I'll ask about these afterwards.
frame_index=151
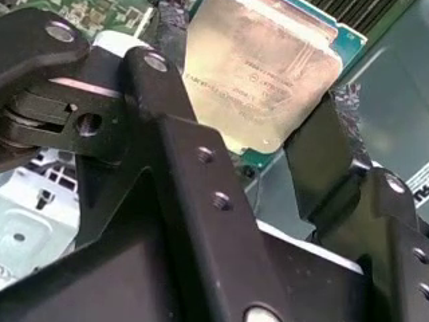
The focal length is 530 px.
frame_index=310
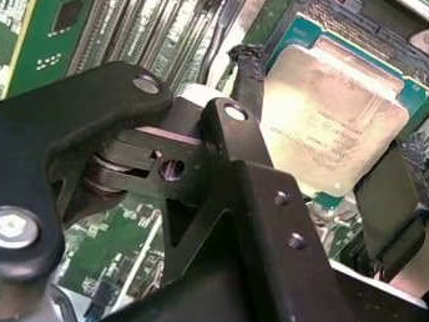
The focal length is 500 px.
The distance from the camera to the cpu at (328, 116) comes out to 140 millimetres.
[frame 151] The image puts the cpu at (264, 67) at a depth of 141 millimetres.
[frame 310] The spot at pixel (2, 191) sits 69 millimetres from the camera.
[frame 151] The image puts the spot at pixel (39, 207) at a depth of 273 millimetres.
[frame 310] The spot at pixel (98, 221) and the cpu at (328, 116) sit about 111 millimetres from each other.
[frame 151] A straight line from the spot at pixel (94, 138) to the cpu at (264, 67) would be 55 millimetres long.
